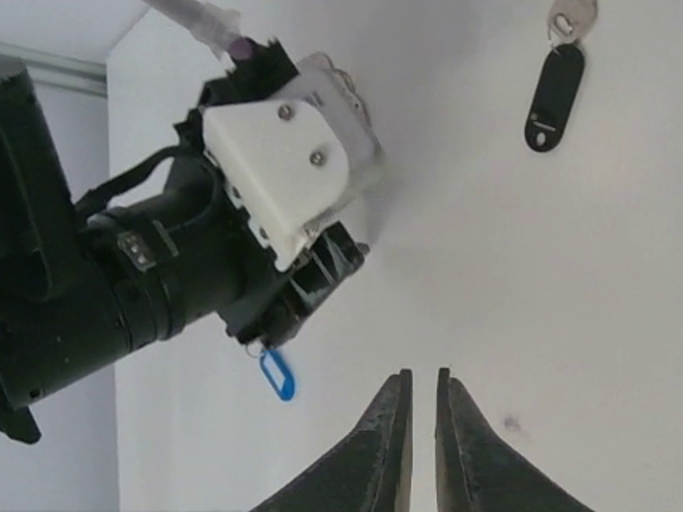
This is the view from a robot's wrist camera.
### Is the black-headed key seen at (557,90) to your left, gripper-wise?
No.

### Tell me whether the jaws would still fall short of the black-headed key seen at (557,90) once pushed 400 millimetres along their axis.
No.

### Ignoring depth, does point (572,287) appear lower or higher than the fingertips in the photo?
Higher.

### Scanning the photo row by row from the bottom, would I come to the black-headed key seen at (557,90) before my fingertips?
No.

